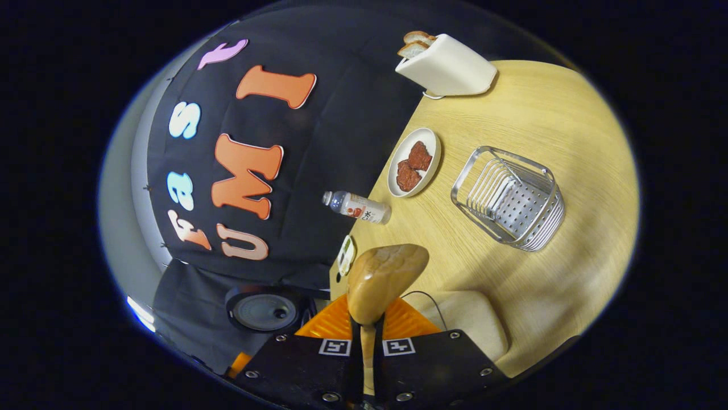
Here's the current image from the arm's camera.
Comparing pixel x=297, y=277 with pixel x=454, y=132, the nearer to the camera is pixel x=454, y=132.
From the camera's viewpoint, the closer of pixel x=385, y=124 and pixel x=476, y=199 is pixel x=476, y=199.
Between pixel x=435, y=228 and pixel x=217, y=143, the one that comes first in depth is pixel x=435, y=228.
